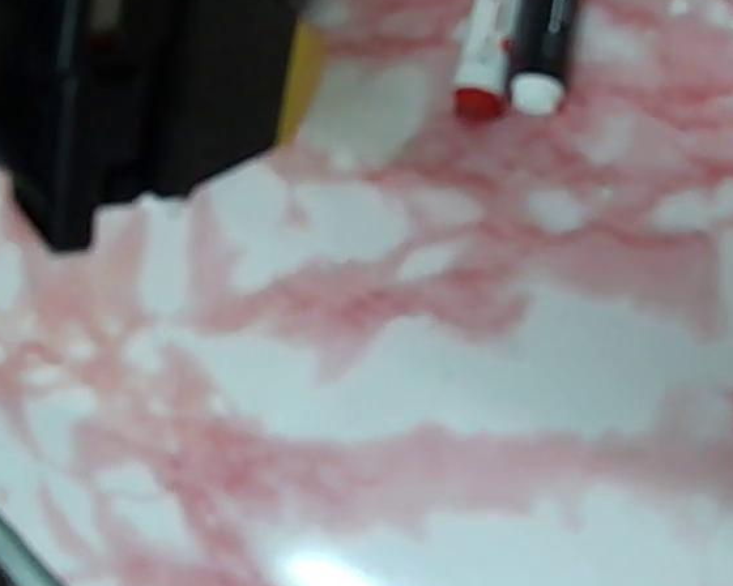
Q: How far does the surface at 182,252 lie from the point of view of this shot?
A: 32.6 centimetres.
Q: i need the depth for the surface at 255,102
A: 22.4 centimetres.
Q: Please determine how far apart the surface at 11,47 and the surface at 677,410 are.
A: 19.1 centimetres.
Q: Does the surface at 11,47 or the surface at 677,410 sit farther from the camera?
A: The surface at 677,410.
Q: Using depth, how far is the surface at 490,162 from the surface at 595,209?
A: 3.9 centimetres.
Q: Report the depth value at the surface at 588,122.
A: 25.6 centimetres.
Q: Between the surface at 255,102 and the surface at 182,252, how far is it?
A: 11.5 centimetres.
Q: Tell me the distance between the camera and the surface at 595,209.
A: 24.9 centimetres.
